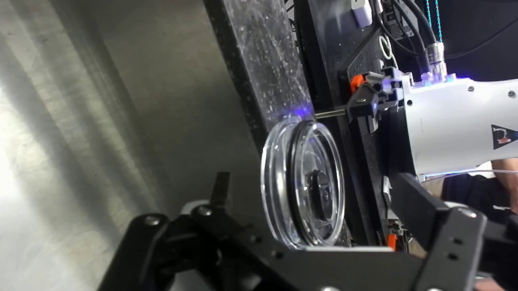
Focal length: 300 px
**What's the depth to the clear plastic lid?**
16.8 centimetres.

